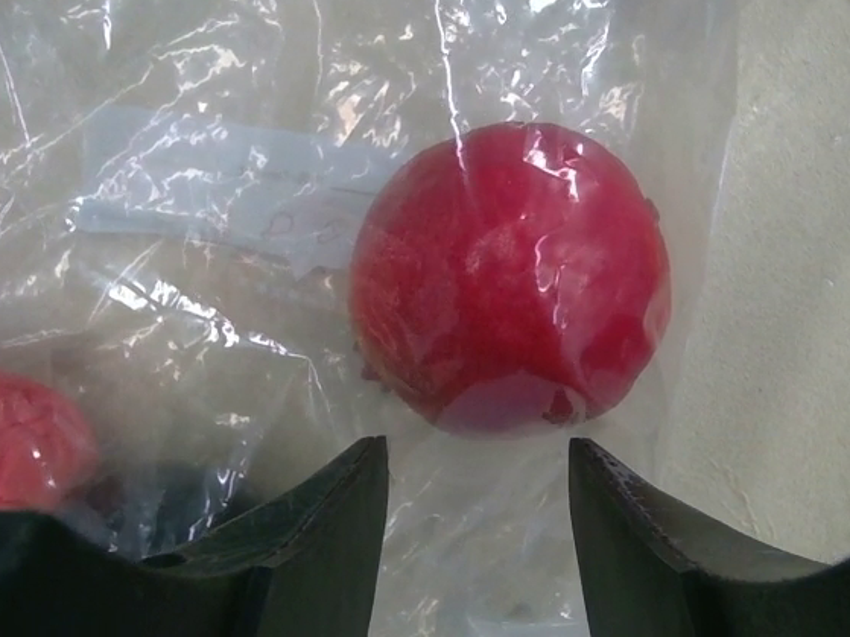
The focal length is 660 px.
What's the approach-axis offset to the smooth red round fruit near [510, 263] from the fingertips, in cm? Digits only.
1.1
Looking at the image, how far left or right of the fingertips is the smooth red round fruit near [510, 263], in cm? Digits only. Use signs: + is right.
0.7
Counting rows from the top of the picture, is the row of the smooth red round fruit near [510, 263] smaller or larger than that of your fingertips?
smaller
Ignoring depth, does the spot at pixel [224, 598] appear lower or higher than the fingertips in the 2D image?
lower
